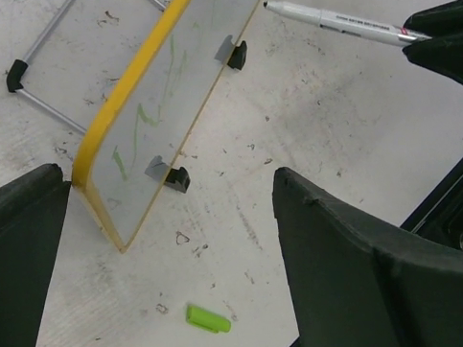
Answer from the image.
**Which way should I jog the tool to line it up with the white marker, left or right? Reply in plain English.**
To line up with the white marker, the gripper must shift right.

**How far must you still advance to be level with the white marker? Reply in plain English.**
Along the gripper's pointing direction, the white marker lies ahead of the fingertips by 10.3 cm.

